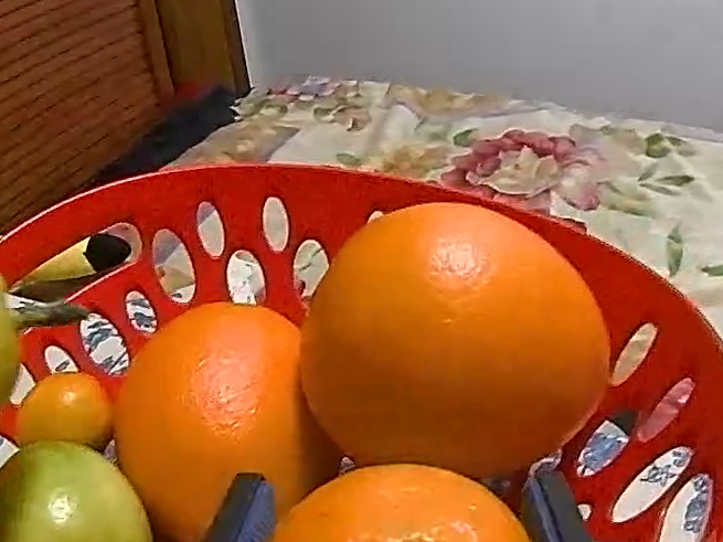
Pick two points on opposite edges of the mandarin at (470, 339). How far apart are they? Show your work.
True size ≈ 8.1 cm
Opposite edges: (306, 321), (608, 355)
Apparent size = √((608 − 306)² + (355 − 321)²) = 304 px
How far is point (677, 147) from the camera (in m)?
1.034
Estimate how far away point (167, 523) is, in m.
0.187
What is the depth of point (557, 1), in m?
1.721
